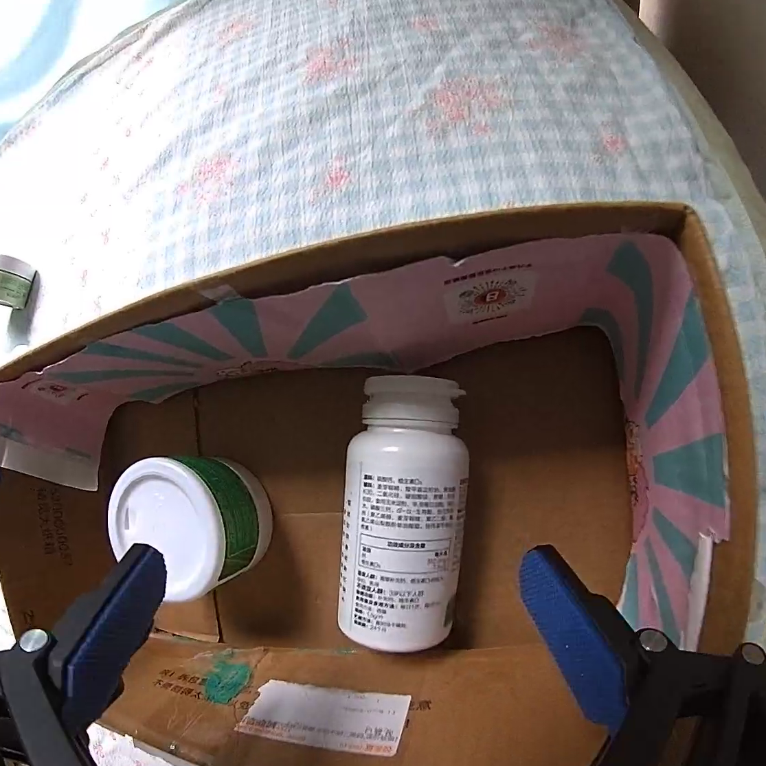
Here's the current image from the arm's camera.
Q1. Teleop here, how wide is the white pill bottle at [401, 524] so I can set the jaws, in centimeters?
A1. It measures about 4.6 centimeters.

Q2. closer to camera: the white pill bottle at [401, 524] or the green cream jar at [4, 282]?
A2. That would be the white pill bottle.

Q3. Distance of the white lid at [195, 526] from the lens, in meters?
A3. Close to 0.170 meters.

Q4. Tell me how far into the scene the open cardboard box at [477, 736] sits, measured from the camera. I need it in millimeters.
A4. Approximately 112 millimeters.

